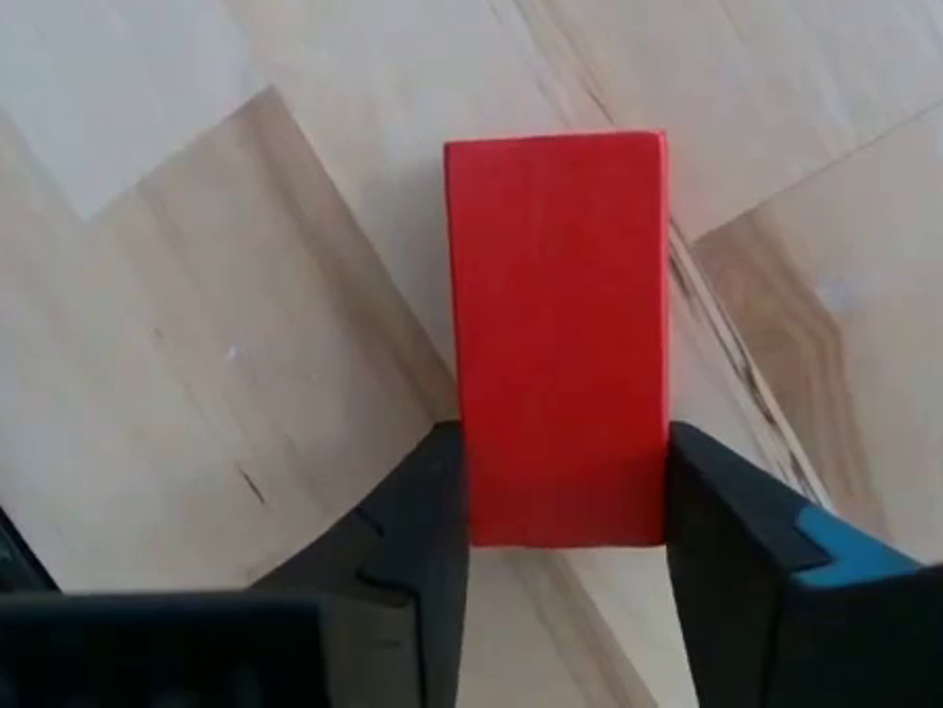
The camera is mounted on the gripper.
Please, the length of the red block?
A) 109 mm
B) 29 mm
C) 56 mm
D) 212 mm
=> C
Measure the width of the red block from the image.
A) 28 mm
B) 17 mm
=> A
